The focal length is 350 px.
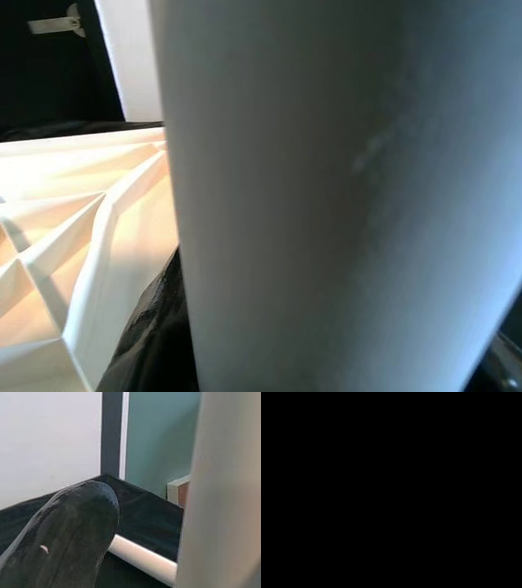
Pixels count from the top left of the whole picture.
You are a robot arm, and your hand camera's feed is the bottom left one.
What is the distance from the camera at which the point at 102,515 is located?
9.3 centimetres

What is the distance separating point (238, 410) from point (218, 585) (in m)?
0.04

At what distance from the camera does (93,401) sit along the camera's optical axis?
88.3 centimetres

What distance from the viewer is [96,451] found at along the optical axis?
94.4 cm

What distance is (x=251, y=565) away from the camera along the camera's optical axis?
0.09 meters

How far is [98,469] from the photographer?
964 millimetres

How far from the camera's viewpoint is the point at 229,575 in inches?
3.50

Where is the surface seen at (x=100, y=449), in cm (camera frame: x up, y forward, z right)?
(10.8, 95.5, -7.8)

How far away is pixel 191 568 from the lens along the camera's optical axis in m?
0.09

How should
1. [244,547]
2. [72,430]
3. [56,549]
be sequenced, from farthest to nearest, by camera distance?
[72,430], [244,547], [56,549]

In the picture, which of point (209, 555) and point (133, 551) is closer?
point (209, 555)

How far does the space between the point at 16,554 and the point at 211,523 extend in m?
0.05

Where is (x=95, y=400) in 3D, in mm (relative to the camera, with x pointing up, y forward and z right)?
(223, 889, -84)

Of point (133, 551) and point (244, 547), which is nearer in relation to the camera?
point (244, 547)

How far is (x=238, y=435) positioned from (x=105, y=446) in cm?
89.2

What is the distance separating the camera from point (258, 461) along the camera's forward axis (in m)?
0.08

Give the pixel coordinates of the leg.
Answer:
(245,490)

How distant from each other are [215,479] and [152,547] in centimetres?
52.3
